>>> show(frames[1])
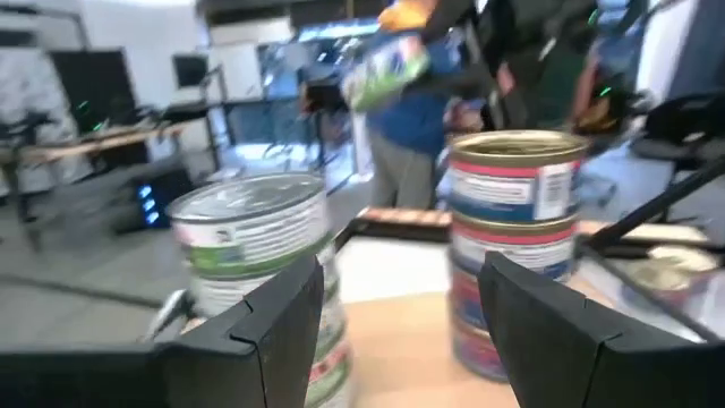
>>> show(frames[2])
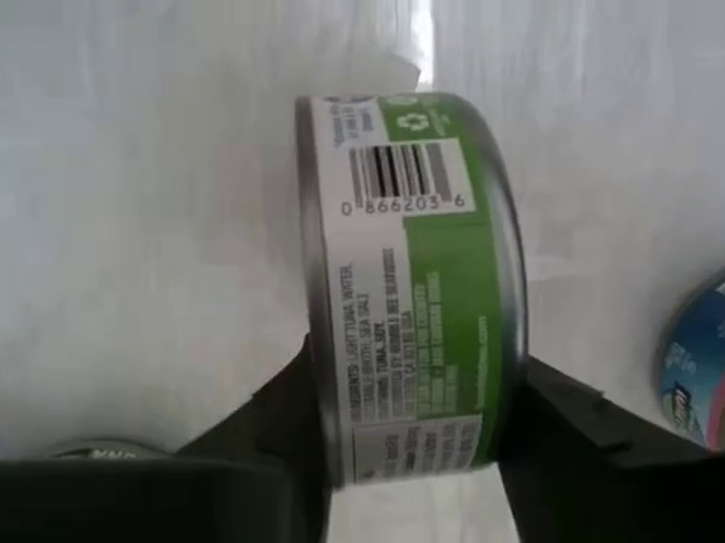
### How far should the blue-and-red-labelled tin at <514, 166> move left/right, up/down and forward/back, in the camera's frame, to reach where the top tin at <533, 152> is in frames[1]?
Right: 0.5 in, up: 0.3 in, forward: 0.1 in

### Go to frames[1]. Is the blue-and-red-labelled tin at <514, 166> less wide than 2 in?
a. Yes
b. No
b

